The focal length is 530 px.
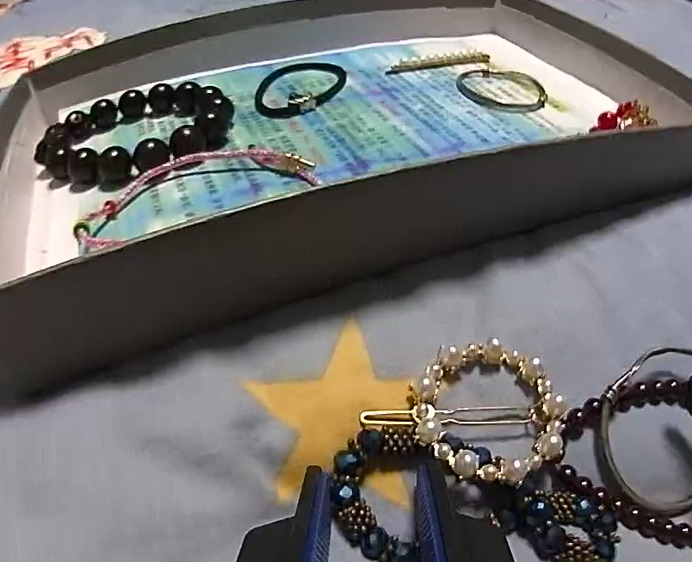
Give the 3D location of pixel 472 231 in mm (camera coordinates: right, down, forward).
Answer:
(37, -15, 154)

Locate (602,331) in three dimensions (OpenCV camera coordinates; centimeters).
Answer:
(7.4, 1.3, 14.1)

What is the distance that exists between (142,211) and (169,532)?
0.372ft

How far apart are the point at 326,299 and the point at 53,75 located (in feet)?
0.674

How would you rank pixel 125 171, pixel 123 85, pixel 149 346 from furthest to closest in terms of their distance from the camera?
1. pixel 123 85
2. pixel 125 171
3. pixel 149 346

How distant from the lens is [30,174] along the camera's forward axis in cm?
19.9

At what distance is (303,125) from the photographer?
0.220m

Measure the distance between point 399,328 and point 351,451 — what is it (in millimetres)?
37

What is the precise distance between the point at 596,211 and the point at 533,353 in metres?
0.071

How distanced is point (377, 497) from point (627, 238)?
0.124 m

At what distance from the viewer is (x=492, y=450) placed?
0.387 ft

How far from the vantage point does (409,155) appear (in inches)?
7.87

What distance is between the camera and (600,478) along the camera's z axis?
4.54 inches

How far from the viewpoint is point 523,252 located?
16.0 cm

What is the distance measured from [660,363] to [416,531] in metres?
0.088

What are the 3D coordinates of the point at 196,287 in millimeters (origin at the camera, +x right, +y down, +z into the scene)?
(-36, 1, 124)

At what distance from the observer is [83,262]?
105mm

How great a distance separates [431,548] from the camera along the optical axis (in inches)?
3.31

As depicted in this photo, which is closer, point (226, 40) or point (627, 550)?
point (627, 550)

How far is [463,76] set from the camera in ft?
0.861

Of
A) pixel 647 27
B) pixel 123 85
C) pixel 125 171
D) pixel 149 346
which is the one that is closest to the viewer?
pixel 149 346

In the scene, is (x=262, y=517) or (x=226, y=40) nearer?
(x=262, y=517)

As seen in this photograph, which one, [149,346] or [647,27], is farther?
[647,27]
